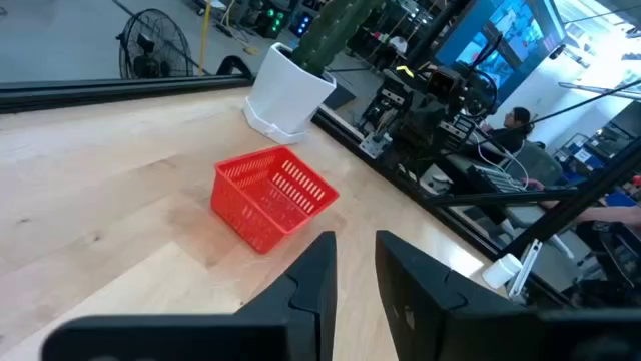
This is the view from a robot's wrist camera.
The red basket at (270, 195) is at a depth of 46.8 cm.
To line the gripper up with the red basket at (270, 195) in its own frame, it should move 8.7 cm left and 12.0 cm down.
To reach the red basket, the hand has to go left.
